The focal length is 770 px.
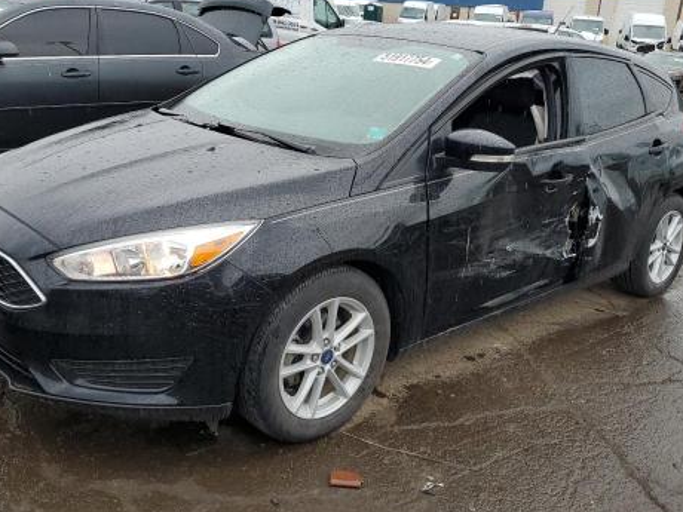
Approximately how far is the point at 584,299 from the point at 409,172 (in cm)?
233

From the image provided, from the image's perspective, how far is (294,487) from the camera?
2806 mm

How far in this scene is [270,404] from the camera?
283 centimetres

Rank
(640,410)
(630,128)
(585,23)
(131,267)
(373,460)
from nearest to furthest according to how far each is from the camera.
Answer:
(131,267)
(373,460)
(640,410)
(630,128)
(585,23)

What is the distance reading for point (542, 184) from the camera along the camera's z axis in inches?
143

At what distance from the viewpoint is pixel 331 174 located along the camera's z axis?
2924 mm

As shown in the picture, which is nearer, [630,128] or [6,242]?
[6,242]

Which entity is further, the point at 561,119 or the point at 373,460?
the point at 561,119

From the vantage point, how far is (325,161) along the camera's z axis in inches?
119

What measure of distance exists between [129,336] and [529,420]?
1.81m

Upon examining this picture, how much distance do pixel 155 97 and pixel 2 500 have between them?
4823 millimetres

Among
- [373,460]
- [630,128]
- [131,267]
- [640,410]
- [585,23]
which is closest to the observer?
[131,267]

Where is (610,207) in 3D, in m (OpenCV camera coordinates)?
(1.43, -0.26, 4.11)

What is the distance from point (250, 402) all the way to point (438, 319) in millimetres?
978

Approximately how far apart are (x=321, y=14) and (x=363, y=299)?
1745cm

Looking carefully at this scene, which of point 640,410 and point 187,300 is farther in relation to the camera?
point 640,410

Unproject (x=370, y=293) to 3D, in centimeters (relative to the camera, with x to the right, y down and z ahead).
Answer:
(11, 14, 301)

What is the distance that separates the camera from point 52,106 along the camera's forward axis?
20.5ft

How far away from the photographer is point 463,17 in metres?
46.9

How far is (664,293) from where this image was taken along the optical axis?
5.14 m

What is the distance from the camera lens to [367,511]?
8.90 ft

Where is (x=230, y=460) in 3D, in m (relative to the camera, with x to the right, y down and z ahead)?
(-0.41, 0.76, 2.90)

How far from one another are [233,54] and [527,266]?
15.1 feet
